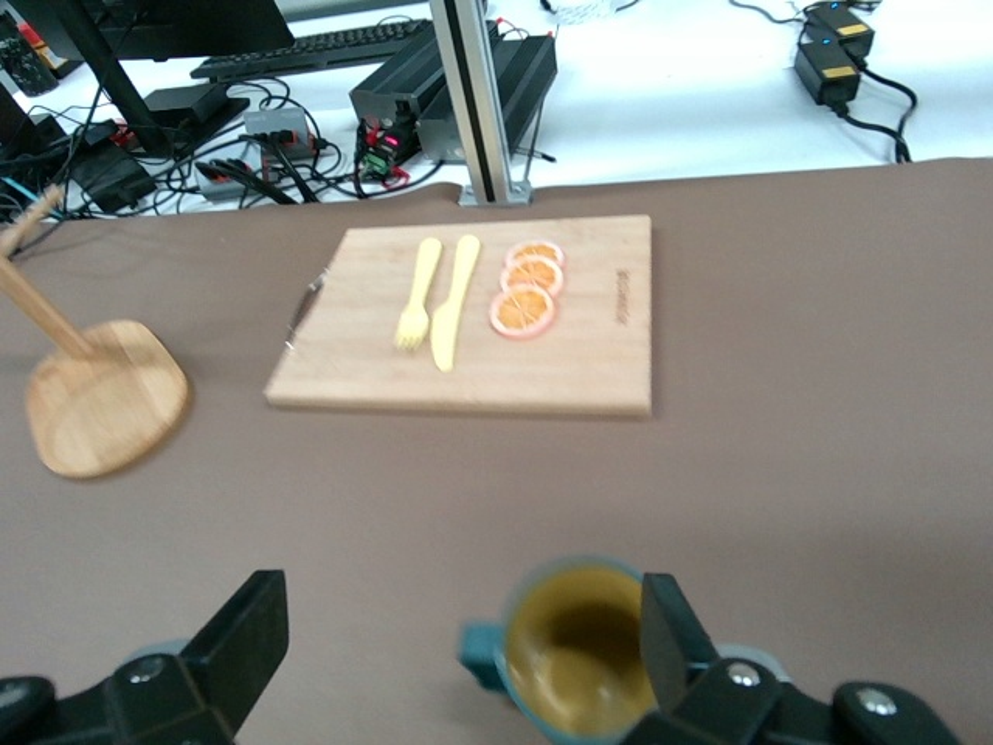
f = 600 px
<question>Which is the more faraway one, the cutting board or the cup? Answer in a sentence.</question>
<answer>The cutting board is deeper.</answer>
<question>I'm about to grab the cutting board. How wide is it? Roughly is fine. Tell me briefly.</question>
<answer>Approximately 328 mm.</answer>
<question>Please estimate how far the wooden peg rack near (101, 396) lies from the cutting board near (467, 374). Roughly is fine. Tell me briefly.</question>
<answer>About 365 mm.</answer>
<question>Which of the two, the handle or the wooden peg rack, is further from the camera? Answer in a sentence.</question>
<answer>The wooden peg rack is deeper.</answer>
